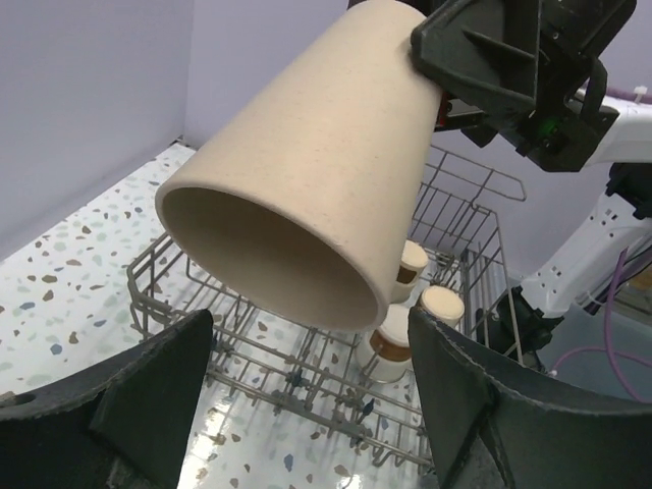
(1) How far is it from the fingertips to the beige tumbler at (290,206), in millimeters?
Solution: Roughly 60 mm.
